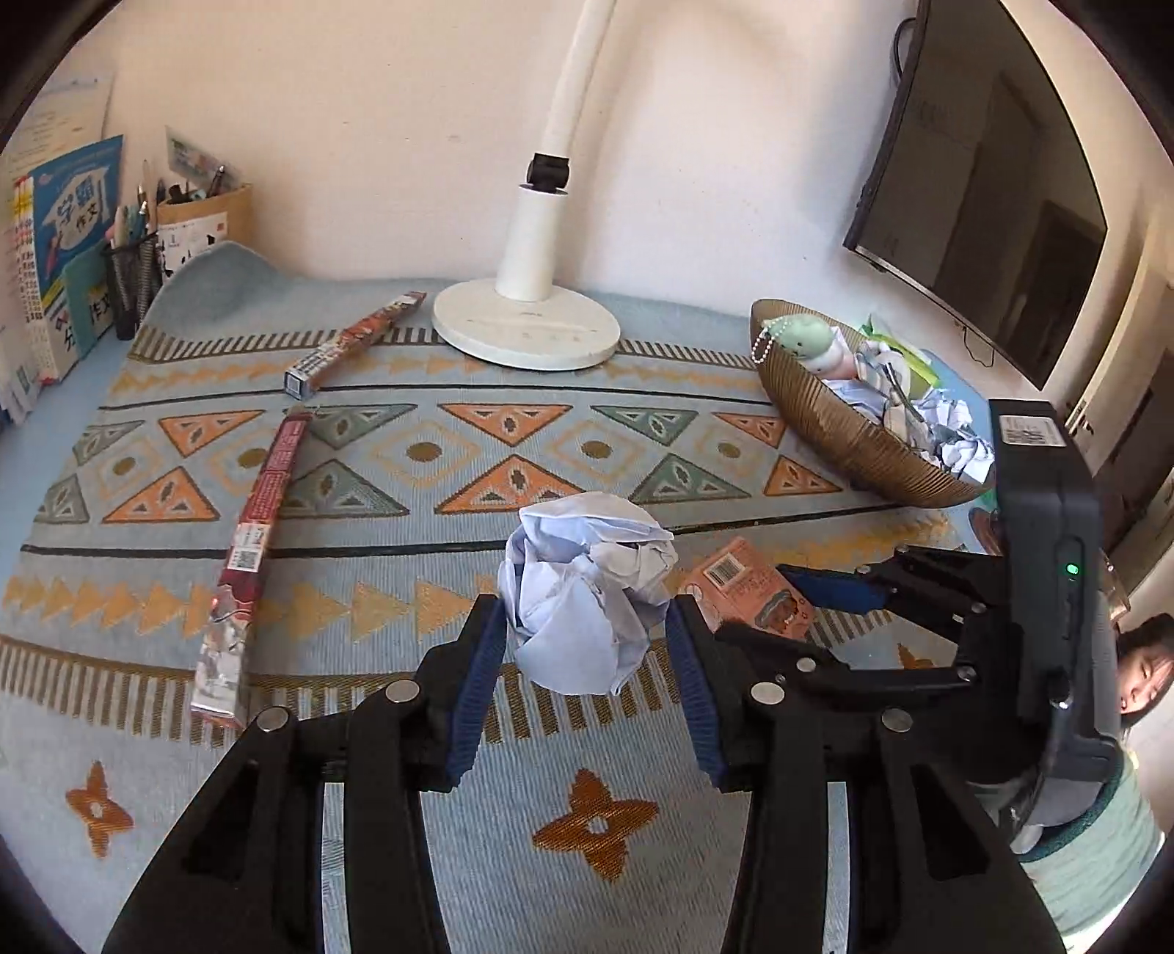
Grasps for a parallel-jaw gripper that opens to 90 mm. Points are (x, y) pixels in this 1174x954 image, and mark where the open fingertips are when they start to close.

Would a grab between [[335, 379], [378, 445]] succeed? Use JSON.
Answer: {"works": false, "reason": "finger_hits_object"}

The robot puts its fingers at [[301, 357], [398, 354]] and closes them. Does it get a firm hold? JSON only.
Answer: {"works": true}

